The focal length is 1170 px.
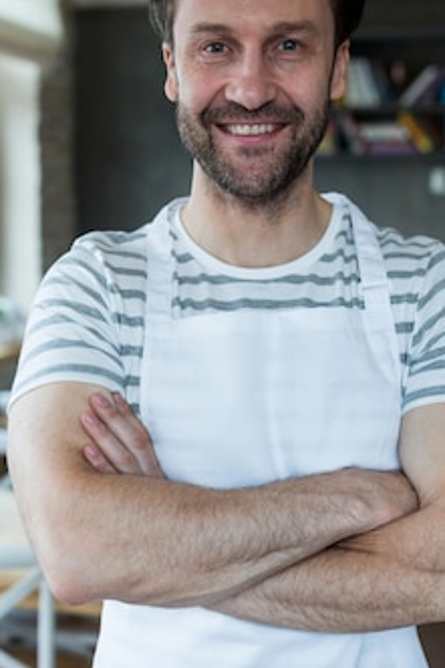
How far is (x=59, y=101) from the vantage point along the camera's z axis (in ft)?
18.9

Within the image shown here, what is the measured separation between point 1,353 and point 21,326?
31 cm

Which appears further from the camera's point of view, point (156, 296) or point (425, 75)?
point (425, 75)

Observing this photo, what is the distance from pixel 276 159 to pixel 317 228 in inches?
4.8

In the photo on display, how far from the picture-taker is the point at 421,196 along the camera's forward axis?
5.76 meters

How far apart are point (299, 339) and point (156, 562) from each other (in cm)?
33

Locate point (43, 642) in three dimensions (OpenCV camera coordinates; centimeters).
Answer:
(-40, 70, 257)

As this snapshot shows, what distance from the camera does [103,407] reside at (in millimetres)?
1319

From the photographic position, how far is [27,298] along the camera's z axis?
5.59 m

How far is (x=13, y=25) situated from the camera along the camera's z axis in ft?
16.3

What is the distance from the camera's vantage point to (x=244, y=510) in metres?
1.26

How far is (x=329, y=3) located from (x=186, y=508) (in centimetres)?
64

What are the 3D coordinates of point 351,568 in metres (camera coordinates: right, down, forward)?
(0.15, 0.26, 1.31)

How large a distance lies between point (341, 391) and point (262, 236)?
21 centimetres

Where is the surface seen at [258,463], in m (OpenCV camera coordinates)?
(0.04, 0.15, 1.37)

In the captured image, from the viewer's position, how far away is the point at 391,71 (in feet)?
18.5

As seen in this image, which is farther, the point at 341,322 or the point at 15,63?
the point at 15,63

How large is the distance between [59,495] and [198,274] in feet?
1.09

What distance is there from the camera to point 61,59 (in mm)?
5799

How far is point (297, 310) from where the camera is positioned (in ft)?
4.62

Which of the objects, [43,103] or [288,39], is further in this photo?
[43,103]
